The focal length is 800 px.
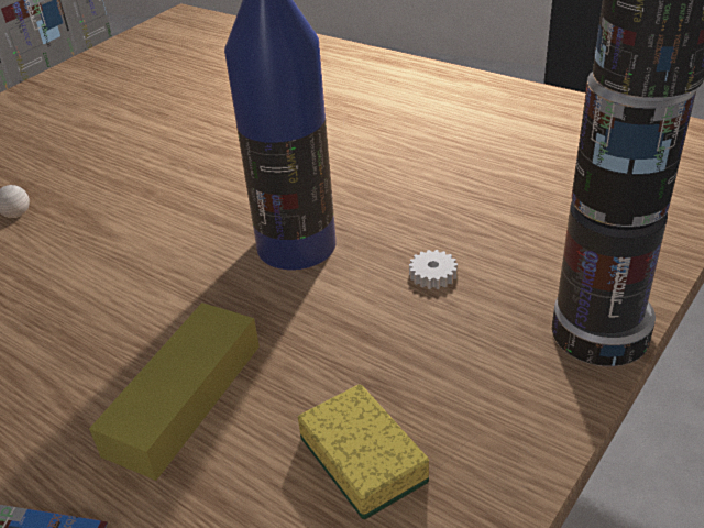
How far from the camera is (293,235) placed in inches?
32.18

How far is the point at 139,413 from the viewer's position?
2.136 ft

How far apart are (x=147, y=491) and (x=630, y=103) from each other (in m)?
0.467

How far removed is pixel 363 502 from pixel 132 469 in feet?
0.649

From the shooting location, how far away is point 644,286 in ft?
2.193

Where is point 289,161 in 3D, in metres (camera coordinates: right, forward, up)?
(-0.060, 0.763, 0.098)

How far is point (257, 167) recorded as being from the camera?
774 mm

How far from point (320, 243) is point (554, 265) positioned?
9.47 inches

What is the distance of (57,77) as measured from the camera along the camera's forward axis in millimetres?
1262

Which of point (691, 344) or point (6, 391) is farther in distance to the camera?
point (691, 344)

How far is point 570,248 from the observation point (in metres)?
0.672

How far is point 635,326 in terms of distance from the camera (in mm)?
696

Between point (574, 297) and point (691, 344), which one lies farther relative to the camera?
point (691, 344)

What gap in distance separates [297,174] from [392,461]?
0.299 meters

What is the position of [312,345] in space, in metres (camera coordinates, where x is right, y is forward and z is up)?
(-0.037, 0.755, -0.077)

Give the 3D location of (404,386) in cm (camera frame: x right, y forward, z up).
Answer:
(4.6, 70.9, -10.8)

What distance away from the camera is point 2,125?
114.4cm

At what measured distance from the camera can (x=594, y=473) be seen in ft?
5.177

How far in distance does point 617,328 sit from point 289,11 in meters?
0.392

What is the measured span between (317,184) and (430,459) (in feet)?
0.967
